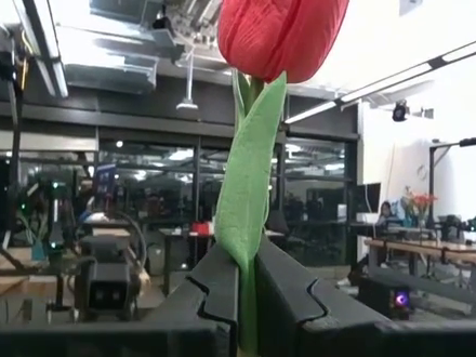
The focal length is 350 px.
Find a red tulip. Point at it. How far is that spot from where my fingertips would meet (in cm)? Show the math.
Where the fingertips would meet: at (250, 251), depth ≈ 10.9 cm
Red tulip: at (277, 32), depth ≈ 9.7 cm
Ahead = object depth - fingertip depth = 9.7 - 10.9 = -1.2 cm
Right of the fingertips ≈ 0.6 cm
Down from the fingertips ≈ -6.2 cm
Straight-line distance = √(ahead² + right² + down²) = √((-1.2)² + 0.6² + (-6.2)²) = 6.3 cm
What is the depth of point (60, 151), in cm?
467.3
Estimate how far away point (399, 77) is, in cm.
313.8
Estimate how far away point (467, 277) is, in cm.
280.8
